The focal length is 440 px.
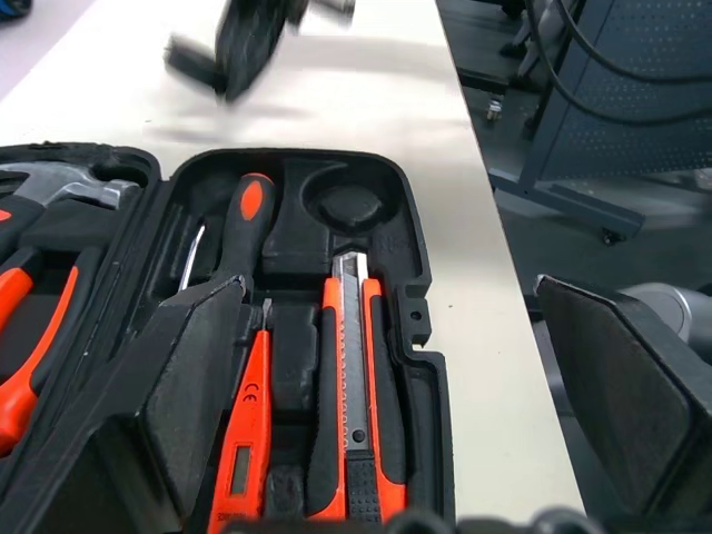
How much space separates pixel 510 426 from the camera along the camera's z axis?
0.643ft

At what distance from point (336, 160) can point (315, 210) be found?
0.126 feet

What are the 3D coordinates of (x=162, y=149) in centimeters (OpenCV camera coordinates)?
(-13.2, -8.2, 30.1)

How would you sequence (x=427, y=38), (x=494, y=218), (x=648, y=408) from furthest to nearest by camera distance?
(x=427, y=38), (x=494, y=218), (x=648, y=408)

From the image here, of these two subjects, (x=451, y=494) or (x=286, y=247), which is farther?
(x=286, y=247)

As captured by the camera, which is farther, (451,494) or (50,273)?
(50,273)

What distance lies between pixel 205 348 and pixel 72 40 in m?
0.45

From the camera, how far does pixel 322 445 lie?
6.80 inches

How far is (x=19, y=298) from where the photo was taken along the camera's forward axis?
0.694ft

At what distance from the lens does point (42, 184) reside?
0.842ft

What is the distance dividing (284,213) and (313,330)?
79 mm

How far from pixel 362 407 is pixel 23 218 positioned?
0.21m

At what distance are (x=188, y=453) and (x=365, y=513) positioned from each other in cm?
10.9

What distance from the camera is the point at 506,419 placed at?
0.20 metres

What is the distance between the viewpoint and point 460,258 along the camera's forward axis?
10.26 inches

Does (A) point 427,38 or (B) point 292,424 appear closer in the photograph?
(B) point 292,424

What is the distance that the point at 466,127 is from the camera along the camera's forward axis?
1.164 ft

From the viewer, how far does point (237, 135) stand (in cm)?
32.0

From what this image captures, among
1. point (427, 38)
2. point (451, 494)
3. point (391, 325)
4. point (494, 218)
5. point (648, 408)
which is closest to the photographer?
point (648, 408)

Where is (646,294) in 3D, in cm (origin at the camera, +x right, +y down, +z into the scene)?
(25.5, 2.2, 37.8)

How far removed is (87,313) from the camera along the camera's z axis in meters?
0.20

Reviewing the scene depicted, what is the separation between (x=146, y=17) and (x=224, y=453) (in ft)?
1.45

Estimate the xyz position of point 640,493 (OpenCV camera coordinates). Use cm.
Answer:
(4.5, 3.5, 6.8)
